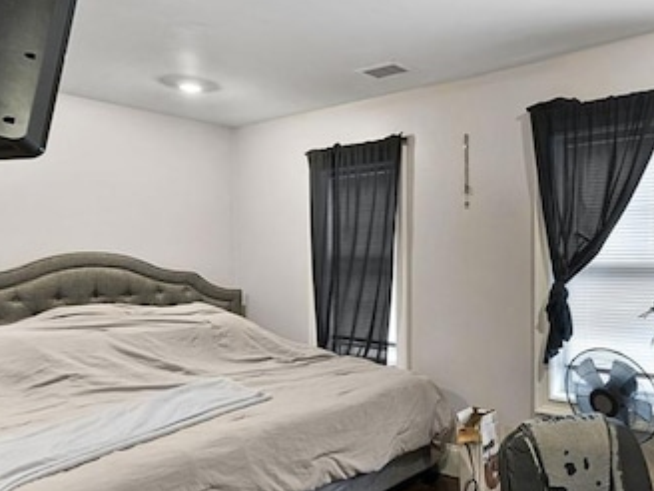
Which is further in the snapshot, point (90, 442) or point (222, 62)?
point (222, 62)

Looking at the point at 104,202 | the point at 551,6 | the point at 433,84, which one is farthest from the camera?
the point at 104,202

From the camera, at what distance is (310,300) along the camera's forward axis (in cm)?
440

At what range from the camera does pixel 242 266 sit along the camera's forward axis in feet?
16.2

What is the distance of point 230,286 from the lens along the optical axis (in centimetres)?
499

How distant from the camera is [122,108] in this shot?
14.2 ft

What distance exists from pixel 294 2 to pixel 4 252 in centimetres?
252

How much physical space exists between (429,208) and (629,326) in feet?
4.66

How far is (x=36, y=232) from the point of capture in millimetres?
4020

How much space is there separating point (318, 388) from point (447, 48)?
194 centimetres

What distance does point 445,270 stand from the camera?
3464mm

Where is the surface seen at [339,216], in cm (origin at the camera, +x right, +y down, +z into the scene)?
(12, -21, 400)

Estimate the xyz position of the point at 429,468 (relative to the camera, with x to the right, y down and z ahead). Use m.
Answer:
(0.63, 1.32, 3.33)

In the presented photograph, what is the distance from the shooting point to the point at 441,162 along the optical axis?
11.4 ft

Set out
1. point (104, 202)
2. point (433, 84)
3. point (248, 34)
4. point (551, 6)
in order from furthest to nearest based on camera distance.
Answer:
point (104, 202) > point (433, 84) > point (248, 34) > point (551, 6)

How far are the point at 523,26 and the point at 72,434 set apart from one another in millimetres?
2577

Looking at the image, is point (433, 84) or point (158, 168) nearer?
point (433, 84)

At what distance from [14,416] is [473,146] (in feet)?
8.53

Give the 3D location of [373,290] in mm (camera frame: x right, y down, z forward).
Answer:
(340, 299, 3819)

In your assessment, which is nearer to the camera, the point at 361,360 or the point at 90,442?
the point at 90,442

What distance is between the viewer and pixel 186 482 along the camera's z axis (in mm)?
2210

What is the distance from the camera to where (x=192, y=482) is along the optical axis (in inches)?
87.6

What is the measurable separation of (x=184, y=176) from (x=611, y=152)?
326 cm
